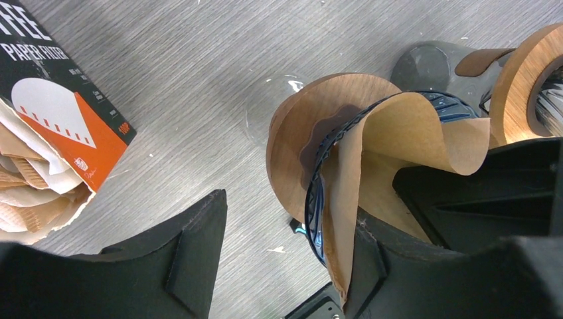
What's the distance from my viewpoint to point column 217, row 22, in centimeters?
26.0 centimeters
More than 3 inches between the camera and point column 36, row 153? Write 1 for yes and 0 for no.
1
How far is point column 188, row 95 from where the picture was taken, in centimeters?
27.3 centimeters
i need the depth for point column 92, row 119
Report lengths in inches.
8.1 inches
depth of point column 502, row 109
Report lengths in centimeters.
19.9 centimeters
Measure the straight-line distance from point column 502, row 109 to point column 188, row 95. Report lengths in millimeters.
256 millimeters
